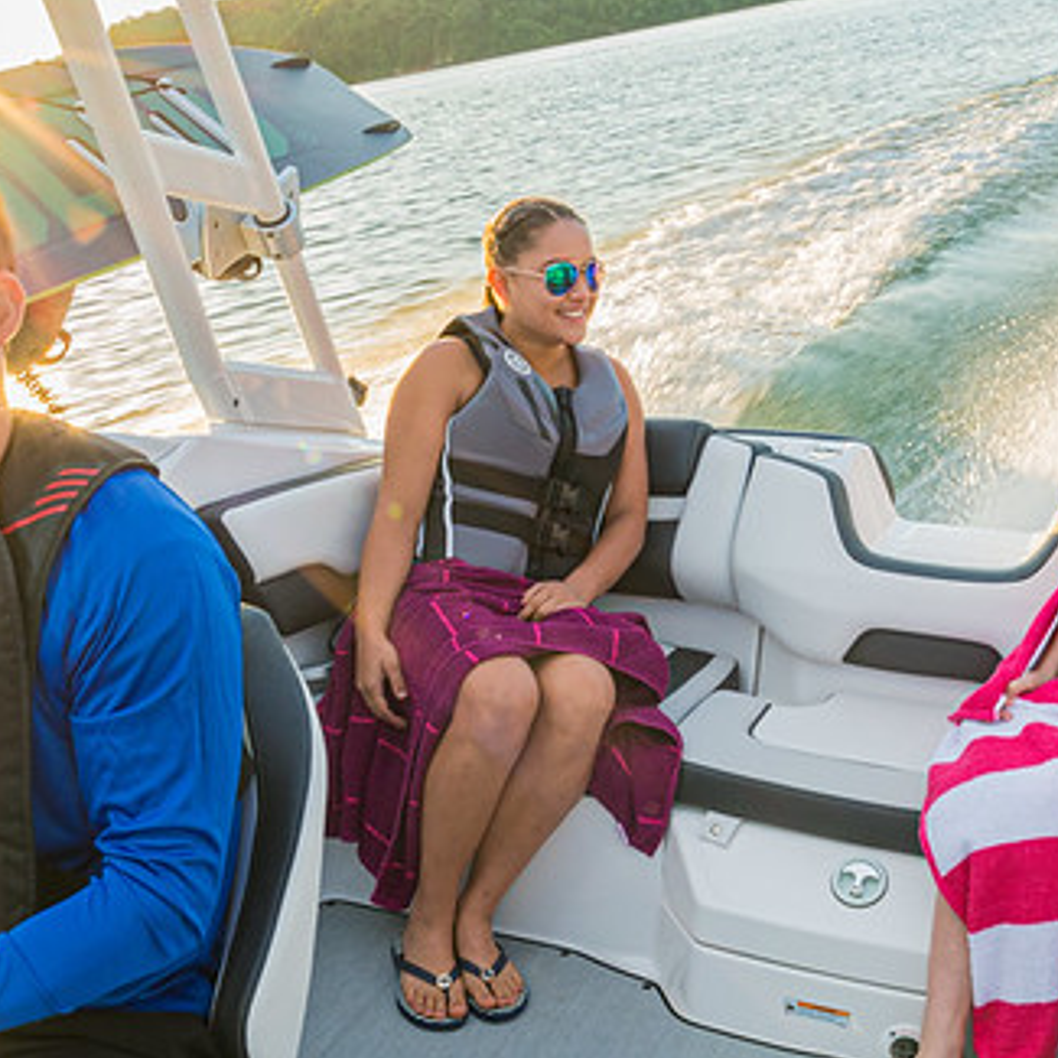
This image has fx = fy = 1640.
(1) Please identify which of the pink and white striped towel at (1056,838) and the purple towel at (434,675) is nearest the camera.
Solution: The pink and white striped towel
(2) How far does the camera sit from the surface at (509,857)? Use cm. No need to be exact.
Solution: 238 centimetres
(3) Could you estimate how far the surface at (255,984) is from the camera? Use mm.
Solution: 1472 millimetres
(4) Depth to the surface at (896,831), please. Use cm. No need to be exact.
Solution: 223 centimetres
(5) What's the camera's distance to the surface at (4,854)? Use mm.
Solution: 1488 millimetres
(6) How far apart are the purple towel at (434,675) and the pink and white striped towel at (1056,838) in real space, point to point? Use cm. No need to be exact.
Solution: 90 centimetres
